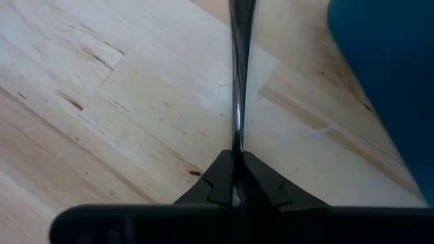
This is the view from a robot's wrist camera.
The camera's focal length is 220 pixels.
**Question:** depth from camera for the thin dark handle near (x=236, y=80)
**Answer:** 11.6 centimetres

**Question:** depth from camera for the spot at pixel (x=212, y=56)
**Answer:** 11.8 centimetres

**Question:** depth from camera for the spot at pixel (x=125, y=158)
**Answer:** 11.5 centimetres

